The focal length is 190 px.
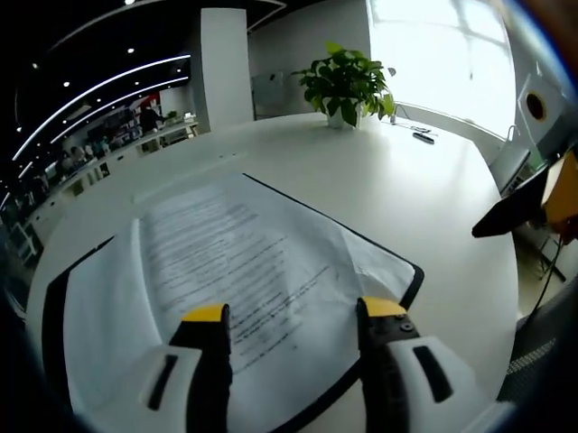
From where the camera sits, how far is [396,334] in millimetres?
62

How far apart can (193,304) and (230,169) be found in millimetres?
296

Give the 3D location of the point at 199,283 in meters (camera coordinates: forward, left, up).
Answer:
(0.134, 0.075, -0.054)

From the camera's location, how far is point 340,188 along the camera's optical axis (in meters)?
0.269

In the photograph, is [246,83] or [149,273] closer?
[149,273]

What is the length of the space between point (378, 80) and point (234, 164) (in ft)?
2.001

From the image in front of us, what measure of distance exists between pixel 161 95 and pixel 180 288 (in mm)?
7148

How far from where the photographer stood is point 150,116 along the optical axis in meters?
2.856

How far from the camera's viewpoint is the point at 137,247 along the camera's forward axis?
0.551ft

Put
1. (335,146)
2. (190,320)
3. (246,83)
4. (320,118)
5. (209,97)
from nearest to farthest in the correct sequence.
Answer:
(190,320) → (335,146) → (320,118) → (209,97) → (246,83)

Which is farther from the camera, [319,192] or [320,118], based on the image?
[320,118]

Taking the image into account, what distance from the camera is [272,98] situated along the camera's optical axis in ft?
9.155

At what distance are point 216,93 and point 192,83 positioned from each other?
0.583 m

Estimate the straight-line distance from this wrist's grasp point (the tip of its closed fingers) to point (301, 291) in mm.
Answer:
14

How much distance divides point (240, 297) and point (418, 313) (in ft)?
0.451

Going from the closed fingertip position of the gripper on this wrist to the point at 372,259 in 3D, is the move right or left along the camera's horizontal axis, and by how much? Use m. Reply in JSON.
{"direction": "right", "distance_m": 0.064}

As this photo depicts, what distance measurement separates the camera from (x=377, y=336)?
0.063m

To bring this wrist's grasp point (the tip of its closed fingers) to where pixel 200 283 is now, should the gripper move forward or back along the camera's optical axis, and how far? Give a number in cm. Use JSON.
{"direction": "forward", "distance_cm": 1.9}

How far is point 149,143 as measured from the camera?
299.8cm

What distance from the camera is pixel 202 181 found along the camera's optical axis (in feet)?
1.075

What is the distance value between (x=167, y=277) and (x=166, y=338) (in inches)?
2.35

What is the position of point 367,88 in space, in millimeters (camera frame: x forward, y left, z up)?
(469, -239, 404)

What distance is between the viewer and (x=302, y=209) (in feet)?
0.706

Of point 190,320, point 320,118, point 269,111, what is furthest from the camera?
point 269,111

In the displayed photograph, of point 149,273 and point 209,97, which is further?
point 209,97

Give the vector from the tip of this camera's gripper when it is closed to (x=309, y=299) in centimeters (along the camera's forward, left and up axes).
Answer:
(0.7, -0.9, 0.1)

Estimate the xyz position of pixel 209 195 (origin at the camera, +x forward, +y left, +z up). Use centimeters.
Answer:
(26.0, 12.0, 3.1)
